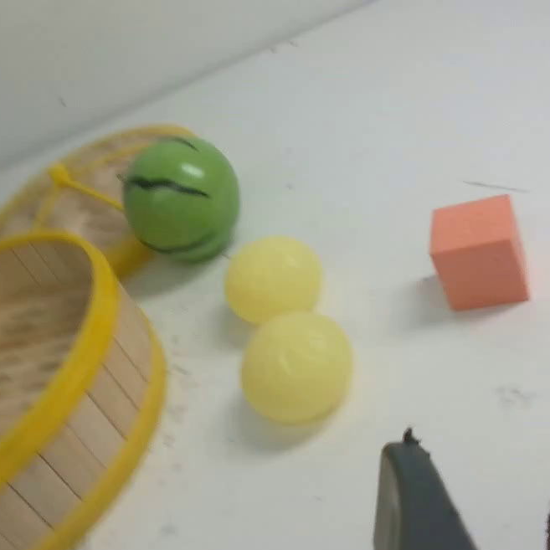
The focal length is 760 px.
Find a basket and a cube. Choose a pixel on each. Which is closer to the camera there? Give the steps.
Basket: pixel (24, 323), depth ≈ 49.7 cm
Cube: pixel (478, 254), depth ≈ 34.0 cm
Depths: 34.0 < 49.7
Closer to the camera: cube
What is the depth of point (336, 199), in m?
0.489
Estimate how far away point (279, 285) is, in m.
0.396
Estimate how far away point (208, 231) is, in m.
0.476
